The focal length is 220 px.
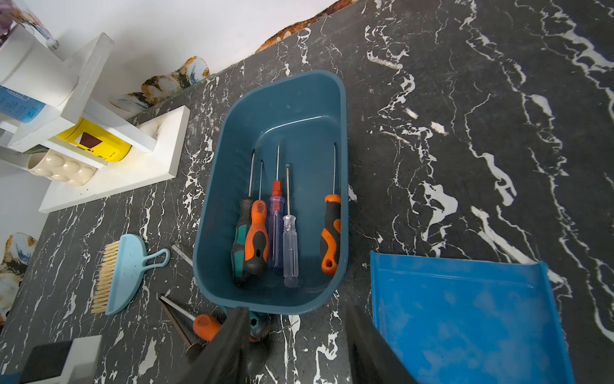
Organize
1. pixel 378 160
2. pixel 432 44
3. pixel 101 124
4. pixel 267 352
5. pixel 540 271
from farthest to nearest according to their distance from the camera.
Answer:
pixel 101 124, pixel 432 44, pixel 378 160, pixel 267 352, pixel 540 271

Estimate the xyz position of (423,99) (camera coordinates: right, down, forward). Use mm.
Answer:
(153, -109, 261)

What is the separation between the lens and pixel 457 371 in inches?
6.58

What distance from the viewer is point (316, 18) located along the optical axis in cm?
42.8

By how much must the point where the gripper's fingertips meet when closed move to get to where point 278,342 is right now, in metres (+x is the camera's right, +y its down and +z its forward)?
(-0.021, 0.097, 0.135)

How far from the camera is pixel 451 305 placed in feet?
0.597

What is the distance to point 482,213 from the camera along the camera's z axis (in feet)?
0.650

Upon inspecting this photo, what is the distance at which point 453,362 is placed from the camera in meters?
0.170

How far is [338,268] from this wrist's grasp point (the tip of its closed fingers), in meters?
0.079

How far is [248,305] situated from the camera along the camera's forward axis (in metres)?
0.187

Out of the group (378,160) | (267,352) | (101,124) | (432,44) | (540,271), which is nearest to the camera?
(540,271)

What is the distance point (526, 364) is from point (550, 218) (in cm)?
10.9

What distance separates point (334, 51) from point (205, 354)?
403 mm

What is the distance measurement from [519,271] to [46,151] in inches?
30.62

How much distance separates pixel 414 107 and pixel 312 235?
0.629 ft

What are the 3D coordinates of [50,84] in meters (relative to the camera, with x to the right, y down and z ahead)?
(-0.304, -0.127, 0.263)

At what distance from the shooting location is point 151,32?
0.448 metres

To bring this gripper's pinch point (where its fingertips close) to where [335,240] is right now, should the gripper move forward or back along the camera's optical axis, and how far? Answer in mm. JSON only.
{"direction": "forward", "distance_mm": 121}

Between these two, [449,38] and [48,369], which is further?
[449,38]

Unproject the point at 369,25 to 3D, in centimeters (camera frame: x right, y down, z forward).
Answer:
(11.5, -25.2, 34.2)

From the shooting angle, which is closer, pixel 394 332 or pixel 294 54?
pixel 394 332

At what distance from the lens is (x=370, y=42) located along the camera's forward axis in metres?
0.329

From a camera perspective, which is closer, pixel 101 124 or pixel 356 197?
pixel 356 197

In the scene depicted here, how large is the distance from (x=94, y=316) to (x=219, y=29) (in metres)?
0.550

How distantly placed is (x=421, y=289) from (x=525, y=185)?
12.8 cm

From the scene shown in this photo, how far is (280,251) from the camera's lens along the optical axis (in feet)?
0.828

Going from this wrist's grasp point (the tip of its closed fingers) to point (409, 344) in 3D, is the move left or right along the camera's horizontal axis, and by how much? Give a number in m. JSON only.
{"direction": "right", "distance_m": 0.095}
